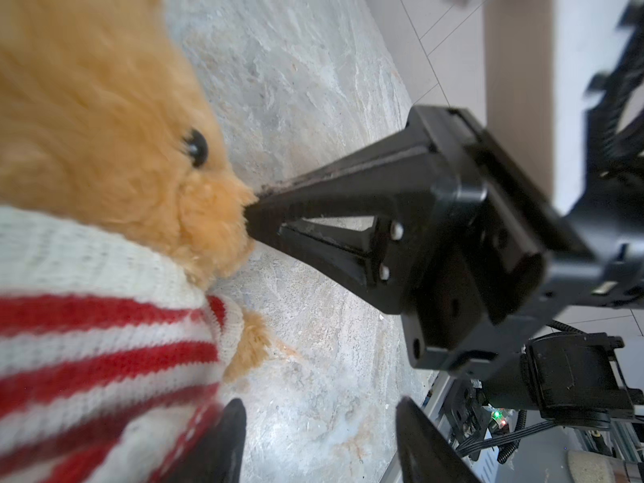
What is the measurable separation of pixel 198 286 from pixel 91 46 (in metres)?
0.07

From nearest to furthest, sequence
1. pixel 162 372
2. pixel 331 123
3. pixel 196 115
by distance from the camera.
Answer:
pixel 162 372 → pixel 196 115 → pixel 331 123

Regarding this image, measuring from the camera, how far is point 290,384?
0.668 feet

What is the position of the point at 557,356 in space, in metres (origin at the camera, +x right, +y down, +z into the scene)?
(0.260, 0.119, 0.293)

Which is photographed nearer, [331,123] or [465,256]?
[465,256]

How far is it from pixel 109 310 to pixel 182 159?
0.05 meters

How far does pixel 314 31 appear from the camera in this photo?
414mm

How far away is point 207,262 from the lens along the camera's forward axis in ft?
0.35

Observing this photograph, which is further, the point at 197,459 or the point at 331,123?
the point at 331,123

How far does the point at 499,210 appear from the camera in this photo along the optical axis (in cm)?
8.4

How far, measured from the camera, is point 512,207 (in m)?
0.09

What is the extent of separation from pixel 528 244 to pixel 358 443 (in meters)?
0.22

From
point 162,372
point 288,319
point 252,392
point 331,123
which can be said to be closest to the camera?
point 162,372

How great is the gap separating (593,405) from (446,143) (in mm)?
329

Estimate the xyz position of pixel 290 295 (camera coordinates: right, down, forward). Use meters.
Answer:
(-0.028, 0.044, 0.231)

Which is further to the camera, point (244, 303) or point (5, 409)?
point (244, 303)

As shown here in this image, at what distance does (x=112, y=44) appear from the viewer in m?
0.08

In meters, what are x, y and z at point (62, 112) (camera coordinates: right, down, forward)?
(-0.061, -0.028, 0.065)

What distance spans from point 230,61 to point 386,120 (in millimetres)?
284

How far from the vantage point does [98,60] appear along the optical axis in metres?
0.07

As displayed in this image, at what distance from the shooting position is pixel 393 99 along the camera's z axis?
1.734ft

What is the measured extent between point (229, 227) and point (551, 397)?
0.38 m

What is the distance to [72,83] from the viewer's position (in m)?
0.07
